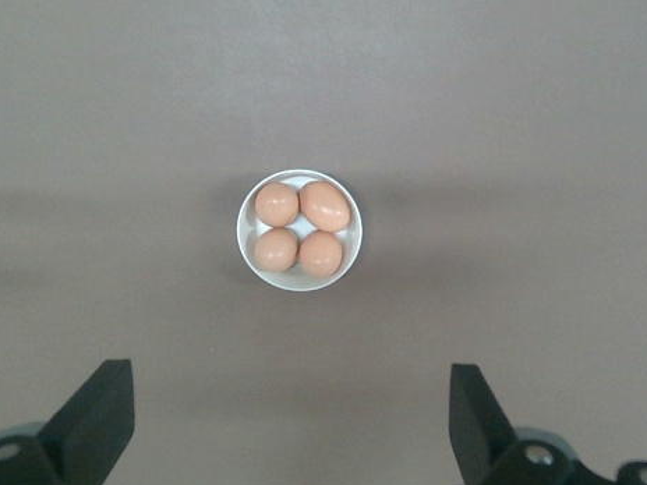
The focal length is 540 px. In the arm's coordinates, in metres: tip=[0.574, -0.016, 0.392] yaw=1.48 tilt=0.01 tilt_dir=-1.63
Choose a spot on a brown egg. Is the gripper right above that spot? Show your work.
Brown egg: pixel (324, 205)
Where the gripper would land: (321, 199)
Error right in the picture ≈ 0.002 m
Error up in the picture ≈ -0.005 m
Picture right, in the arm's axes = (cos(yaw), sin(yaw)) = (cos(1.48), sin(1.48)) = (0.091, 0.996)
Picture up, in the arm's axes = (-sin(yaw), cos(yaw)) = (-0.996, 0.091)
Move = error right × picture right + error up × picture up = 0.002 × (0.091, 0.996) + (-0.005) × (-0.996, 0.091) = (0.005, 0.002) m
New position = tip + move = (0.574, -0.016) + (0.005, 0.002) = (0.579, -0.014) m
Length of the move = √(0.005² + 0.002²) = 0.005 m
Lined up (within 0.02 m)? 0.005 < 0.02, so yes
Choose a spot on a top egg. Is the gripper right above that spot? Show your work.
Top egg: pixel (278, 198)
Where the gripper would land: (321, 199)
Error right in the picture ≈ -0.040 m
Error up in the picture ≈ 0.003 m
Picture right, in the arm's axes = (cos(yaw), sin(yaw)) = (cos(1.48), sin(1.48)) = (0.091, 0.996)
Picture up, in the arm's axes = (-sin(yaw), cos(yaw)) = (-0.996, 0.091)
Move = error right × picture right + error up × picture up = -0.040 × (0.091, 0.996) + 0.003 × (-0.996, 0.091) = (-0.007, -0.040) m
New position = tip + move = (0.574, -0.016) + (-0.007, -0.040) = (0.567, -0.056) m
Length of the move = √((-0.007)² + (-0.040)²) = 0.041 m
Lined up (within 0.02 m)? 0.041 ≥ 0.02, so no
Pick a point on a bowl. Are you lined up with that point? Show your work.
Bowl: pixel (293, 279)
Where the gripper would land: (321, 199)
Error right in the picture ≈ -0.029 m
Error up in the picture ≈ -0.078 m
Picture right, in the arm's axes = (cos(yaw), sin(yaw)) = (cos(1.48), sin(1.48)) = (0.091, 0.996)
Picture up, in the arm's axes = (-sin(yaw), cos(yaw)) = (-0.996, 0.091)
Move = error right × picture right + error up × picture up = -0.029 × (0.091, 0.996) + (-0.078) × (-0.996, 0.091) = (0.075, -0.036) m
New position = tip + move = (0.574, -0.016) + (0.075, -0.036) = (0.649, -0.052) m
Length of the move = √(0.075² + (-0.036)²) = 0.083 m
Lined up (within 0.02 m)? 0.083 ≥ 0.02, so no
